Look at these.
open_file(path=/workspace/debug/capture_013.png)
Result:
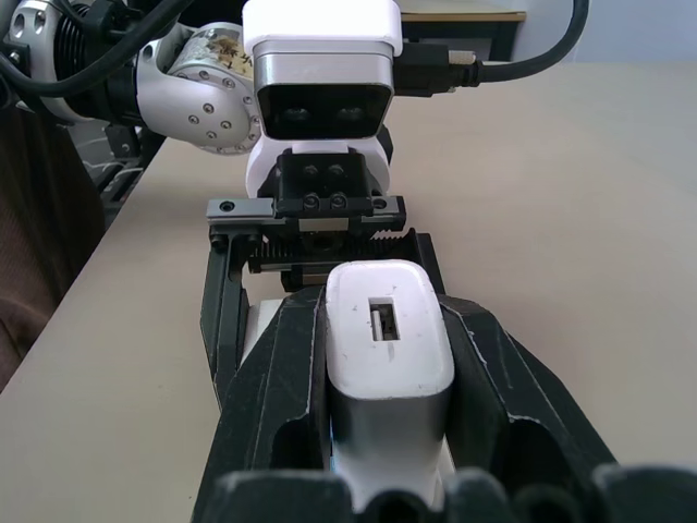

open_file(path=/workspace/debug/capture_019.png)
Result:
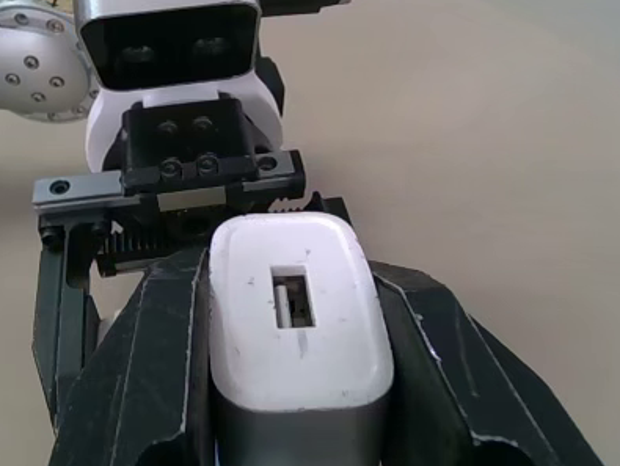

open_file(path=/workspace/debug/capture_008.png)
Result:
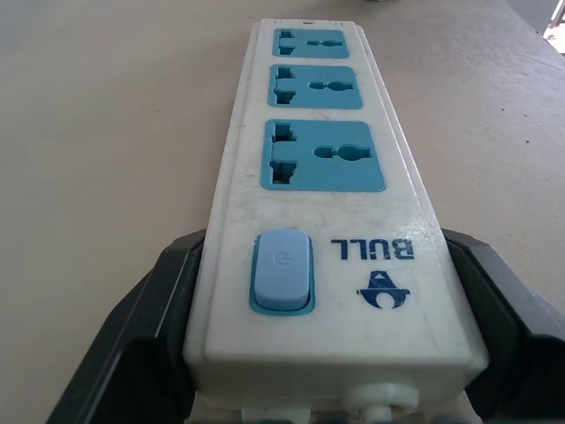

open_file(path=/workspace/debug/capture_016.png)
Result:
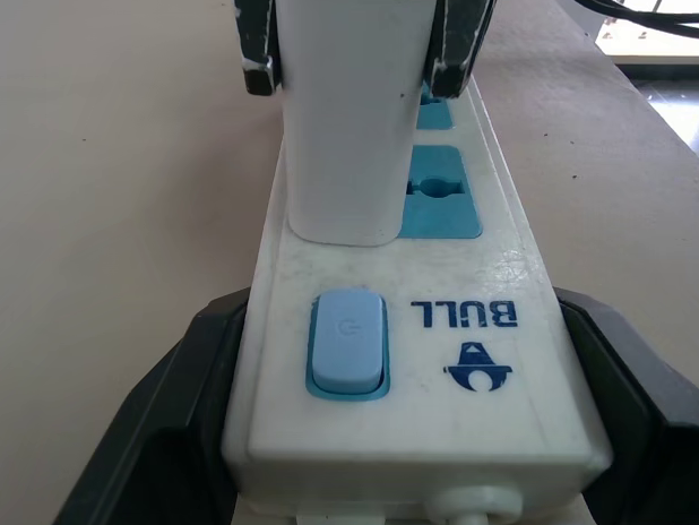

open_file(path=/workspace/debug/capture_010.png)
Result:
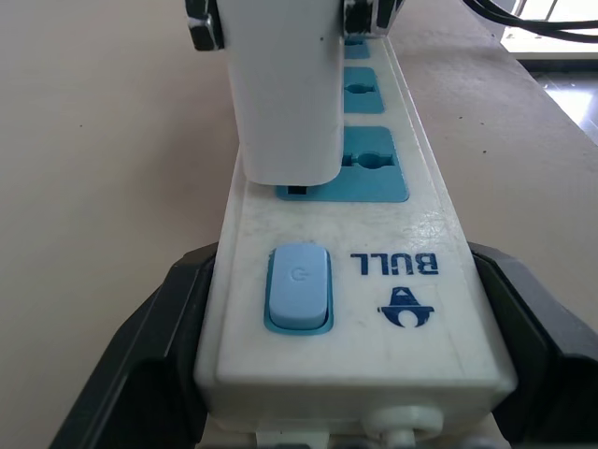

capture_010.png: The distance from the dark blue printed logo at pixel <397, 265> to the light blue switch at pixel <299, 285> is 23 mm.
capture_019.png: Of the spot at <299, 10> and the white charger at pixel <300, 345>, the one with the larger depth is the spot at <299, 10>.
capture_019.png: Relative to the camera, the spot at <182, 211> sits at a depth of 172 mm.
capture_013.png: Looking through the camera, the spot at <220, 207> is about 159 mm away.
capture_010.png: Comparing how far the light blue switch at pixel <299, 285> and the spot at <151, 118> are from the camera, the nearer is the light blue switch at pixel <299, 285>.
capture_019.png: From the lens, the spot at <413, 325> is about 76 mm away.
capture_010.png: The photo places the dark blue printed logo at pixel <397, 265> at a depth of 80 mm.
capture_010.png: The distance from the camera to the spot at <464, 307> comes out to 73 mm.
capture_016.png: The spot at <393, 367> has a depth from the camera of 74 mm.
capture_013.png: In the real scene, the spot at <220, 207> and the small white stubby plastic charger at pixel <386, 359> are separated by 106 mm, point to point.
